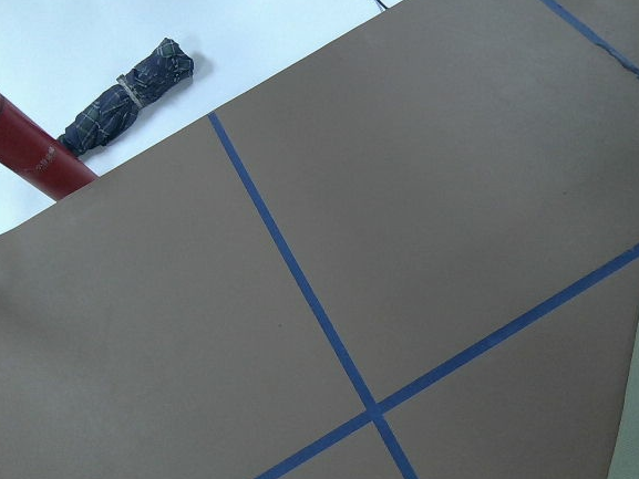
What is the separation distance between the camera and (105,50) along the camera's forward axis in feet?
2.883

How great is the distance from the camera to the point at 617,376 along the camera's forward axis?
41.1 cm

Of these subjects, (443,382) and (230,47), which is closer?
(443,382)

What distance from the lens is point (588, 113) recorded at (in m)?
0.512

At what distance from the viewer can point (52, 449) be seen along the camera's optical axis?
499mm

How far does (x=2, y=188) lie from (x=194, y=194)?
38.2 centimetres

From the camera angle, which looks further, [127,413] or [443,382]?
[127,413]

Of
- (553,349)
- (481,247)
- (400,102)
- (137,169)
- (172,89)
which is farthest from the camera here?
(172,89)

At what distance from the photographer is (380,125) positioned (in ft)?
1.857

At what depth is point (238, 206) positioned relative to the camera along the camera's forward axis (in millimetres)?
565

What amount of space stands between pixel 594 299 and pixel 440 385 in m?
0.153

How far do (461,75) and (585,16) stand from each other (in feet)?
0.499

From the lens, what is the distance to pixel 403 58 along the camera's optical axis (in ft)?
1.960

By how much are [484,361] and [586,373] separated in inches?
3.17

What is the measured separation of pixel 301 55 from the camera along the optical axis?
0.775 metres

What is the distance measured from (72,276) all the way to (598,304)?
533 millimetres

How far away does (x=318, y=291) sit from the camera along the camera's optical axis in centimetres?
50.3

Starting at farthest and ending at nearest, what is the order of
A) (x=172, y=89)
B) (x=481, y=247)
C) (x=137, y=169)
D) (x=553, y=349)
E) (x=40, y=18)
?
(x=40, y=18) → (x=172, y=89) → (x=137, y=169) → (x=481, y=247) → (x=553, y=349)

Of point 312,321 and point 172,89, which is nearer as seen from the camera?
point 312,321

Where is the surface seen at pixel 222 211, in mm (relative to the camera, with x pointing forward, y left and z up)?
(568, 107, 30)

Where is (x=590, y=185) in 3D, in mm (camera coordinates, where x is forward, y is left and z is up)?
(481, -257, 51)

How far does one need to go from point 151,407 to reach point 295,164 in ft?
0.945

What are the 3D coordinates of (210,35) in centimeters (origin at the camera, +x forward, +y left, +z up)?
(83.8, 17.6, 33.0)
